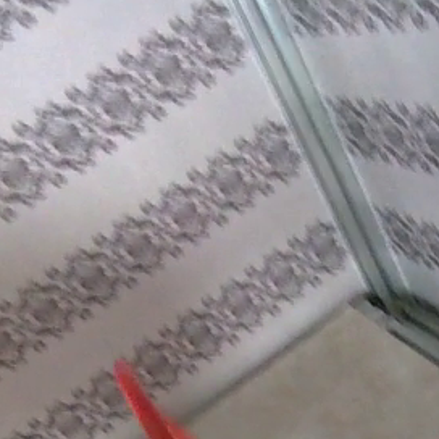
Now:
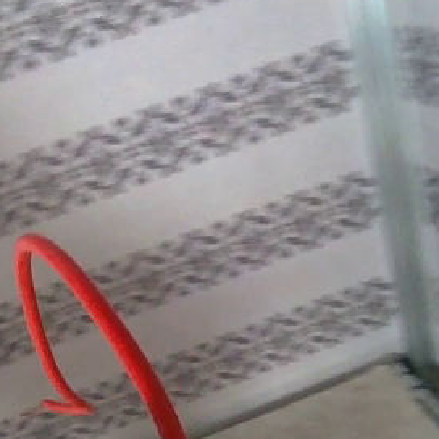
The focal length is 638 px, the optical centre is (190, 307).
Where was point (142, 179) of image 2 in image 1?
[59, 182]
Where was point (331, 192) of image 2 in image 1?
[249, 148]
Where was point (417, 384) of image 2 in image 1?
[385, 316]
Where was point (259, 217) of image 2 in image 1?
[185, 190]
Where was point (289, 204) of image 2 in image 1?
[212, 170]
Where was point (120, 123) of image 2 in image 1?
[21, 130]
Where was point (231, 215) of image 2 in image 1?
[157, 195]
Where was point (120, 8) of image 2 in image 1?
out of view
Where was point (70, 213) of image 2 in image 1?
out of view
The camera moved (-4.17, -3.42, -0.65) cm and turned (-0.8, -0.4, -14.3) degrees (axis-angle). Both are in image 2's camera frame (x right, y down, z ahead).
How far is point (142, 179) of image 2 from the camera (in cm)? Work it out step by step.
In image 1: (59, 182)
Lens distortion: small
Corrected for the turn = (59, 182) rotated by (0.8, 0.4, 14.3) degrees = (99, 145)
Parallax in x = 99 − 142 = -43 px
Pixels from centre = 99 − 190 = -91 px
Depth = (focal length × move right − pixels from centre × move ahead) ÷ parallax = (638 × (-4.17) − (-91) × (-0.65)) ÷ (-43) = (-2660.46 − 59.15) ÷ (-43) = -2719.61 ÷ (-43) = 63.2 cm
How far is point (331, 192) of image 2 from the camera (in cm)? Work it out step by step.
In image 1: (249, 148)
Lens distortion: small
Corrected for the turn = (249, 148) rotated by (0.8, 0.4, 14.3) degrees = (292, 159)
Parallax in x = 292 − 331 = -39 px
Pixels from centre = 292 − 190 = 102 px
Depth = (focal length × move right − pixels from centre × move ahead) ÷ parallax = (638 × (-4.17) − 102 × (-0.65)) ÷ (-39) = (-2660.46 − (-66.3)) ÷ (-39) = -2594.16 ÷ (-39) = 66.5 cm
